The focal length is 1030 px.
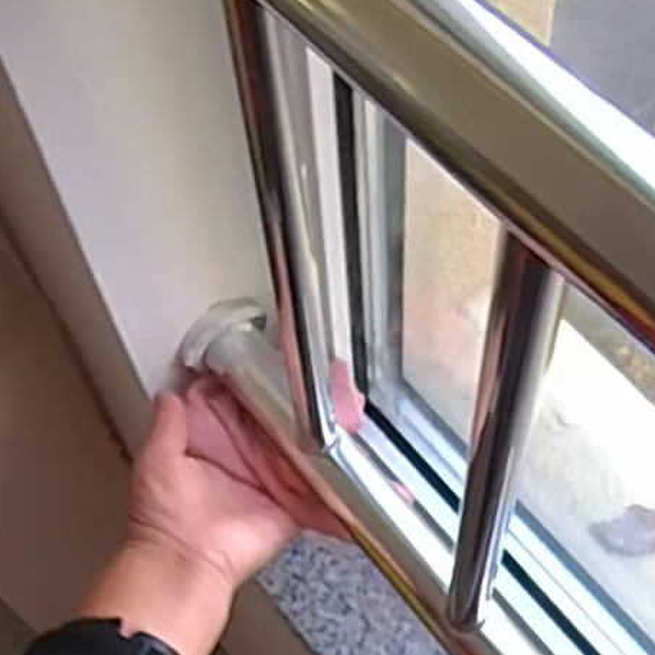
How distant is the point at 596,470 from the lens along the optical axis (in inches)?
29.34

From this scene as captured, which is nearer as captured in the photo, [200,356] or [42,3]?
[42,3]

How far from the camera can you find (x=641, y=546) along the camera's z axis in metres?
0.706

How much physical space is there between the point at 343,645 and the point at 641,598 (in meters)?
0.204

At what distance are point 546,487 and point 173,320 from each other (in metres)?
0.296

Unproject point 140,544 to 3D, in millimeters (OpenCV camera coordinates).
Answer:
(-97, 113, 538)

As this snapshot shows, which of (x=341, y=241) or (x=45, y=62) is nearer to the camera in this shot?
(x=45, y=62)

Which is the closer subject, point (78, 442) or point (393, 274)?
point (393, 274)

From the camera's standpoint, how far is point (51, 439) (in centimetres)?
91.4

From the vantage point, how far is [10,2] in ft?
1.303

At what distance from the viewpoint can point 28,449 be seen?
0.897 m

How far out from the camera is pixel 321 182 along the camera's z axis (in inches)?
20.18

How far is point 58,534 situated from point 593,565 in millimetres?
505

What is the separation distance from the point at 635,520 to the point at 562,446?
2.97 inches

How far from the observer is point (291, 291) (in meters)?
0.456

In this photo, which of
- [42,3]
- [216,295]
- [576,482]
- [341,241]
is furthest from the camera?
[576,482]

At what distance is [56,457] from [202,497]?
404 mm

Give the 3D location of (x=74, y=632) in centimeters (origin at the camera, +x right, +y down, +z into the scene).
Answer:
(-11.5, 13.9, 47.4)

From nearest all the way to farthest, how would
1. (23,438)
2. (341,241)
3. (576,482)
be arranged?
(341,241) → (576,482) → (23,438)

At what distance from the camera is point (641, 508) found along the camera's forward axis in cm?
72.4

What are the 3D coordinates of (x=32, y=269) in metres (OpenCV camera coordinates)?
(-0.231, -0.045, 0.825)

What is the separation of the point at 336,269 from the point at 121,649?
0.754 ft

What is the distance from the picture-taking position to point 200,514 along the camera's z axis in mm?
557
